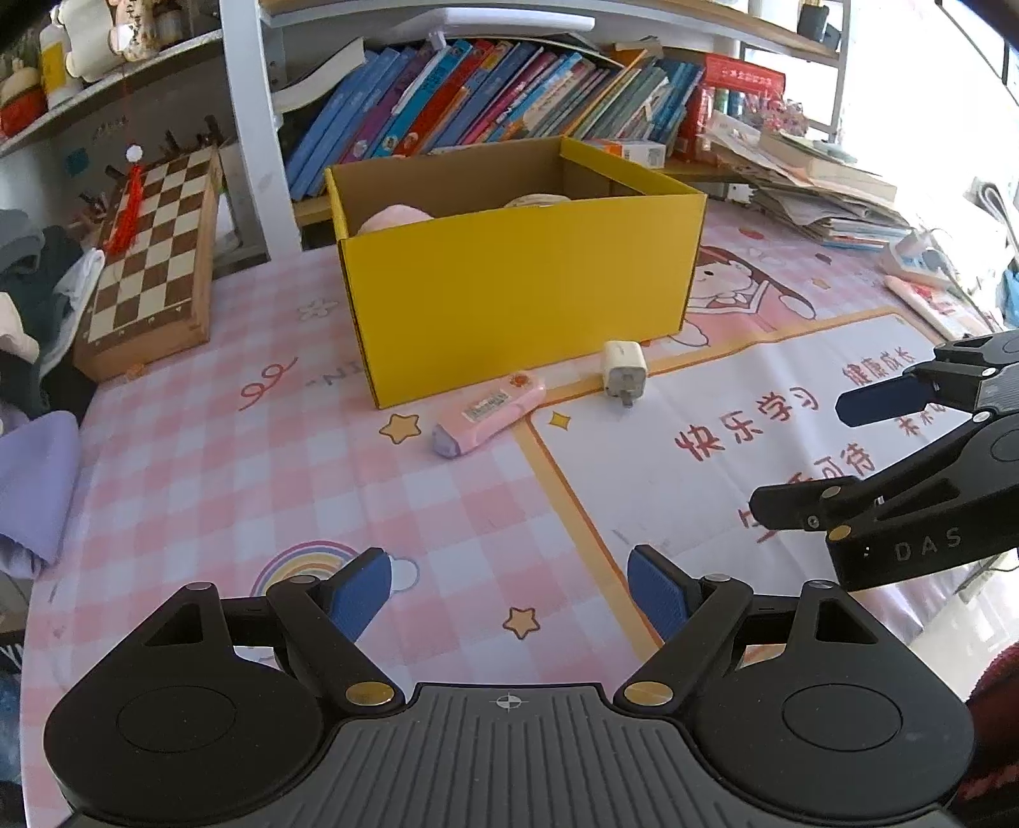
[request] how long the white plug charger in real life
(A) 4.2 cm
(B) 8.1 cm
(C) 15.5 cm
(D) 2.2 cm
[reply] A
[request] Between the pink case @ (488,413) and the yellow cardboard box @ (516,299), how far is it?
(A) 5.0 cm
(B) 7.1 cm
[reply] B
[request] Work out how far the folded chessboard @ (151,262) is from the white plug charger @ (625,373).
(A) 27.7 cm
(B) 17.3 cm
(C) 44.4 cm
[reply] C
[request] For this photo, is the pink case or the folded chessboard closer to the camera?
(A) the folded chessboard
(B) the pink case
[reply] B
